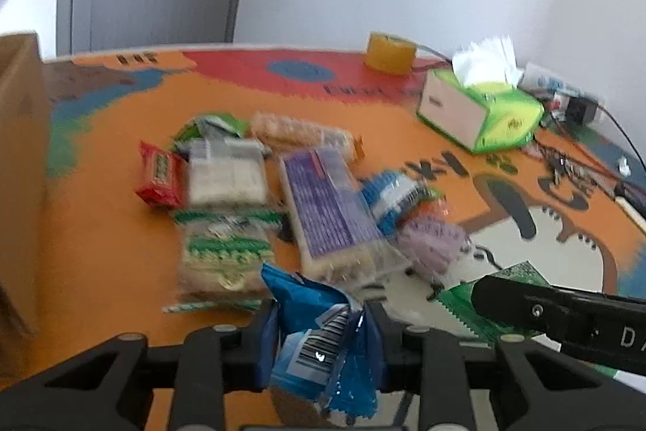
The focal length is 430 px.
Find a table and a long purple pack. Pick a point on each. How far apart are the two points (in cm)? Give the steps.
Table: pixel (107, 191), depth ≈ 26.0 cm
Long purple pack: pixel (327, 209), depth ≈ 24.6 cm
Difference across the image ≈ 14.5 cm
Depth difference = 26.0 − 24.6 = 1.4 cm
Total distance = √(difference across the image² + depth difference²) = √(14.5² + 1.4²) = 14.6 cm
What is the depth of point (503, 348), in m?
0.088
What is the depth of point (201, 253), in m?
0.207
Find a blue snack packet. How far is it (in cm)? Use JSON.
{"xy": [321, 342], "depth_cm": 13.7}
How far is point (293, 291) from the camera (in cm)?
14.3
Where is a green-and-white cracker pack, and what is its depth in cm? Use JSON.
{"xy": [223, 250], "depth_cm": 21.2}
